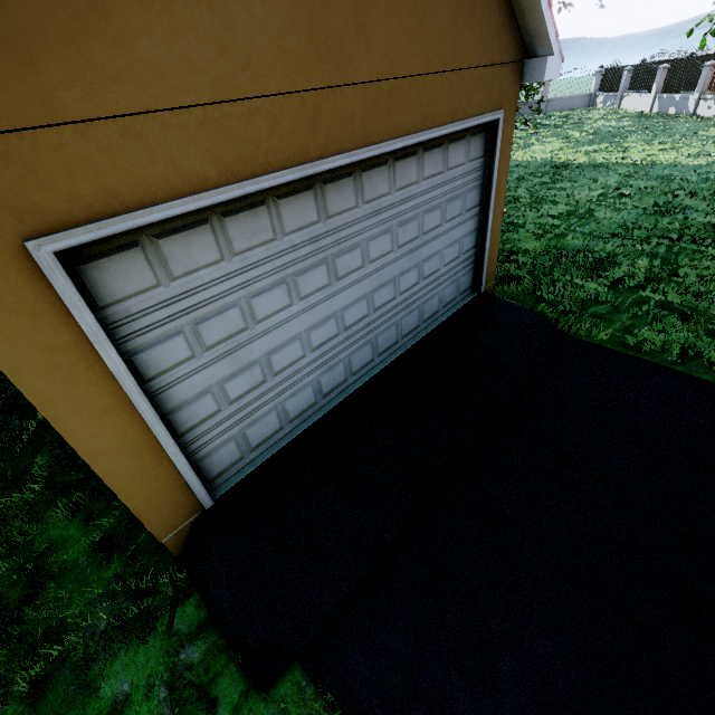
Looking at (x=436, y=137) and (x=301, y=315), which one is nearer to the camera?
(x=301, y=315)

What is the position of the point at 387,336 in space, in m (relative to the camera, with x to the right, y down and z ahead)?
(0.39, -0.27, 4.73)

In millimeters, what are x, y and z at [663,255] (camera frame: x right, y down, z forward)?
(6477, -2167, 7578)

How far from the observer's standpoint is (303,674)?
2666mm

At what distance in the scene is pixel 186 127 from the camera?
7.15 feet

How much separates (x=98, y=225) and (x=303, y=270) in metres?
1.64

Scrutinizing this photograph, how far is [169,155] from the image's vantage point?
2.17 m

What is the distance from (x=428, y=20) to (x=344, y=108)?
1271mm

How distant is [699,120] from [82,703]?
28769mm

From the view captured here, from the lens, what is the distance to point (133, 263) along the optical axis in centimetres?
233

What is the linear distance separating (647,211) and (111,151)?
11.4 metres

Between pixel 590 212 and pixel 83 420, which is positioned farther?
pixel 590 212

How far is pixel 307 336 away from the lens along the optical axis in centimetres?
370

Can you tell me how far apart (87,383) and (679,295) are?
27.4 feet

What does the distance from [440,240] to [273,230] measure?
2.65 meters

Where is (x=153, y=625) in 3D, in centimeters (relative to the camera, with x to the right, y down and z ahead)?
(-171, 225, 300)

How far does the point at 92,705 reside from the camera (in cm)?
263

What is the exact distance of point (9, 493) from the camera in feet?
14.0

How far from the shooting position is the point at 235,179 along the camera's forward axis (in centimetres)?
250

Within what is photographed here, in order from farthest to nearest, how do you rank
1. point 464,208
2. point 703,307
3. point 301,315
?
point 703,307 > point 464,208 > point 301,315

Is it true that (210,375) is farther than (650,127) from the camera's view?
No

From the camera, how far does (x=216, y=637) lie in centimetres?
290

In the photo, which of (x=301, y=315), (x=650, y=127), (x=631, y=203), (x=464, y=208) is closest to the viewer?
(x=301, y=315)
